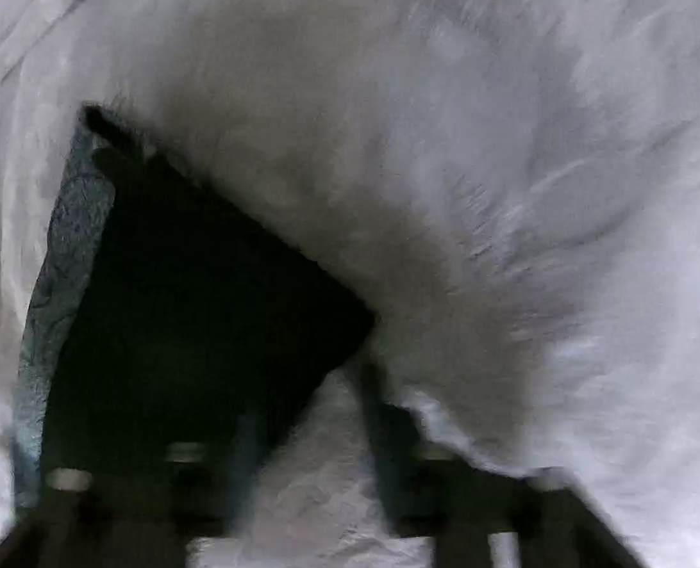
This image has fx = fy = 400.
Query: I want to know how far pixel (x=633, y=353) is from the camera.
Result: Close to 3.2 in.
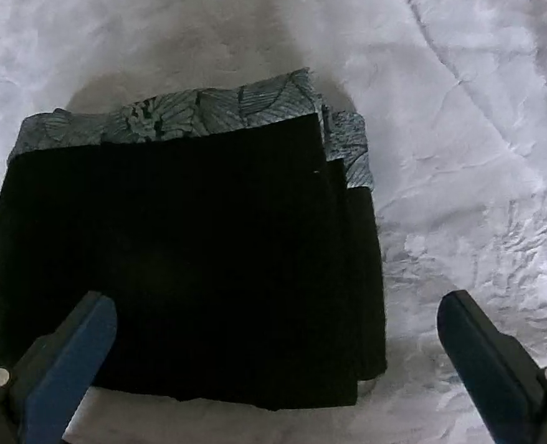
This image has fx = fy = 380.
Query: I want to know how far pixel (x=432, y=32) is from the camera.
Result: Close to 10.1 in.
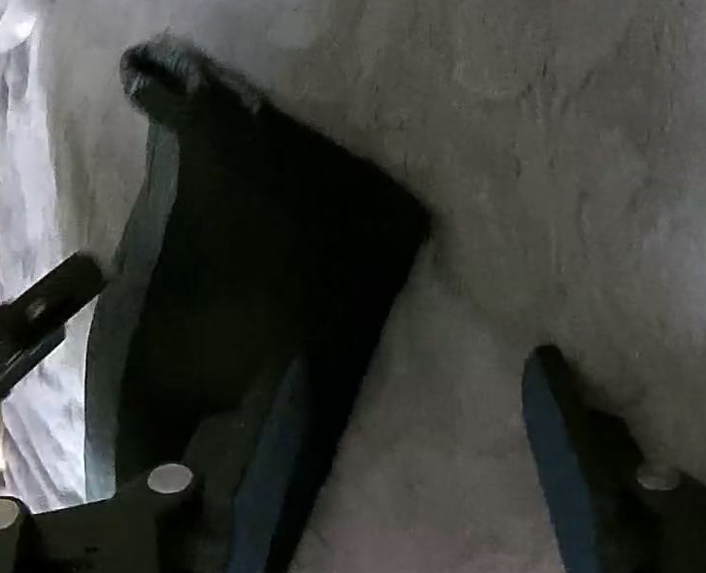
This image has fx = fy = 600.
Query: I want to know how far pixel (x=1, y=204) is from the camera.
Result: Close to 24.6 in.
